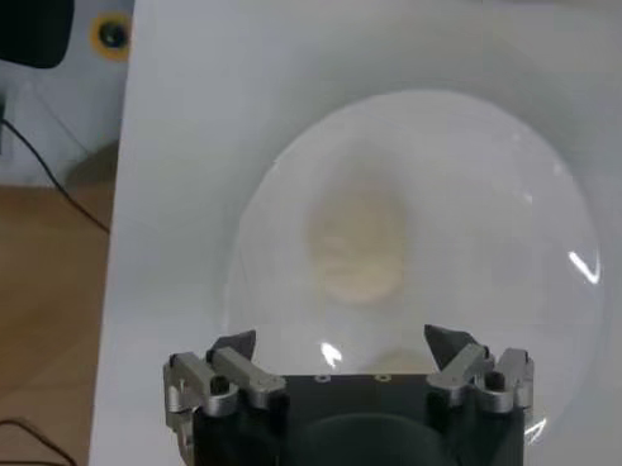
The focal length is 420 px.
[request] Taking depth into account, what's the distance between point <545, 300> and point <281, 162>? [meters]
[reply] 0.262
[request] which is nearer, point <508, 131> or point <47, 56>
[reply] point <508, 131>
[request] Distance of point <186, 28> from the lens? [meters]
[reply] 0.317
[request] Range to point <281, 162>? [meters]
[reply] 0.319
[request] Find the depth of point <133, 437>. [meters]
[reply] 0.317
